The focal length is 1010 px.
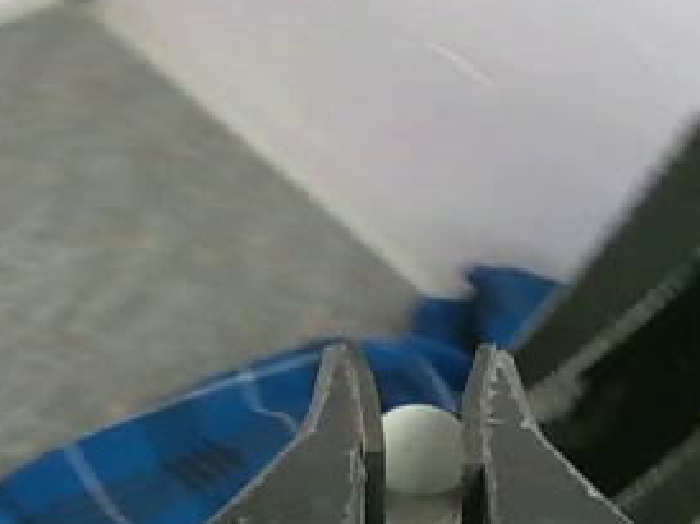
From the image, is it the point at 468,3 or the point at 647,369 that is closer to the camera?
the point at 647,369

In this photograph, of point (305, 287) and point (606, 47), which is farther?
point (305, 287)

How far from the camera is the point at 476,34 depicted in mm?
758

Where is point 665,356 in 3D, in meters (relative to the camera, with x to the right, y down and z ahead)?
(0.064, 0.019, 0.197)

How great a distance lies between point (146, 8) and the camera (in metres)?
0.940

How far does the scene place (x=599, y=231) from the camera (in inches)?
30.71

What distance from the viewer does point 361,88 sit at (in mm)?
842

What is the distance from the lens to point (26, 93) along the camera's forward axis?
0.827 m

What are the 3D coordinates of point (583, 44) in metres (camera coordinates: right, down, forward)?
(0.170, -0.158, 0.712)

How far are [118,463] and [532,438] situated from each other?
0.530 meters

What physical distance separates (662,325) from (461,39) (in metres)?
0.604

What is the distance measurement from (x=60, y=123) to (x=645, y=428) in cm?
69.8

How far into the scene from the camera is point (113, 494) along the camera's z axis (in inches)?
23.15

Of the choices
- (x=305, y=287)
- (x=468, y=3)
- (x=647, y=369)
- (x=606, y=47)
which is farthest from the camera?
(x=305, y=287)

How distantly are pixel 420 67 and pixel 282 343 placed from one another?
245 mm

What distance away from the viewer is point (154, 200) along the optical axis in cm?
80.1

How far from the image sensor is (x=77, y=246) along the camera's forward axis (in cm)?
74.7

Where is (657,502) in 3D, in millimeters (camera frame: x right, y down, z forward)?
(52, 40, 165)

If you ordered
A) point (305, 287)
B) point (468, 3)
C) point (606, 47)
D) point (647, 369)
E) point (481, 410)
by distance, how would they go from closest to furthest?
1. point (481, 410)
2. point (647, 369)
3. point (606, 47)
4. point (468, 3)
5. point (305, 287)

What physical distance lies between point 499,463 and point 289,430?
559 mm

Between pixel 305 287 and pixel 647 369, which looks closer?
pixel 647 369

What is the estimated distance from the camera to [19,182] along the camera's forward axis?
2.511 ft

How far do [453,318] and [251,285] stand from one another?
0.157 m
